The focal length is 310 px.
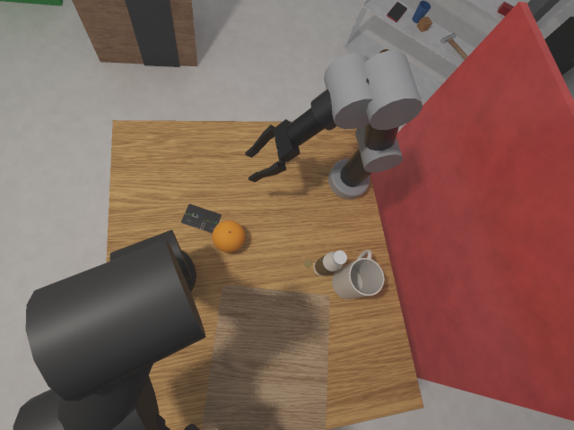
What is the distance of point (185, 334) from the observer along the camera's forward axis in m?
0.26

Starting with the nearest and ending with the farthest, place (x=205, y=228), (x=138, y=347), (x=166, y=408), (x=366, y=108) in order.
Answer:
1. (x=138, y=347)
2. (x=366, y=108)
3. (x=166, y=408)
4. (x=205, y=228)

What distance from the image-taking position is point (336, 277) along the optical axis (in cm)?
76.7

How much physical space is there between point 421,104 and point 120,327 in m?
0.51

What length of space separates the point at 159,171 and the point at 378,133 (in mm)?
542

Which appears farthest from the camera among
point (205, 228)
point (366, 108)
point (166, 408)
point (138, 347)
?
point (205, 228)

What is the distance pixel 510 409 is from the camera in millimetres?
1541

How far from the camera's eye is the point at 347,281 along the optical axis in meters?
0.70

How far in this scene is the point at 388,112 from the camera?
1.673 feet

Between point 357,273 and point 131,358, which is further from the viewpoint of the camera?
point 357,273

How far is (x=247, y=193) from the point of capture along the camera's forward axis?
829 millimetres

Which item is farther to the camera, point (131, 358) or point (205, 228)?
point (205, 228)

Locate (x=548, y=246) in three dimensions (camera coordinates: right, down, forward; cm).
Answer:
(51.8, 6.3, 62.1)

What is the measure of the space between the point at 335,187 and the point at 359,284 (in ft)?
0.86

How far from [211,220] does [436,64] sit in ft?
7.24

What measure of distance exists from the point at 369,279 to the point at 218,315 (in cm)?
36.9

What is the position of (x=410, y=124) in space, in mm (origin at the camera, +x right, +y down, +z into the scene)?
(402, -297, 1022)

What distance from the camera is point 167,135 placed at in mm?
837

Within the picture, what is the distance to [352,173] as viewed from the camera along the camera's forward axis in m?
0.80

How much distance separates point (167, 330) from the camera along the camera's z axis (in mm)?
252

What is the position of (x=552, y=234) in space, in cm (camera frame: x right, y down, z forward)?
(51.8, 3.8, 61.1)

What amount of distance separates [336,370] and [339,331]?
8.7 centimetres

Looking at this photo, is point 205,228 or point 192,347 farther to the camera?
point 205,228
